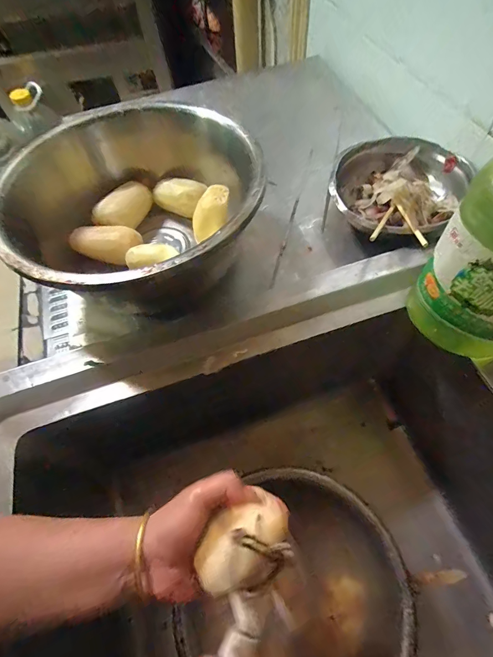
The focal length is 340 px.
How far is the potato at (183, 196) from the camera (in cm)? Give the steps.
Opposite edges: (155, 186), (197, 202)
Actual size ≈ 7.2 cm
Size in the image = √((197 − 155)² + (202 − 186)²) = 45 px
Depth = focal length × actual size ÷ size in the image = 340 × 7.2 ÷ 45 = 54.4 cm
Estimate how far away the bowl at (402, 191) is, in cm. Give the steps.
Opposite edges: (328, 187), (468, 187)
Actual size ≈ 20.9 cm
Size in the image = 468 − 328 = 140 px
Depth = focal length × actual size ÷ size in the image = 340 × 20.9 ÷ 140 = 50.8 cm
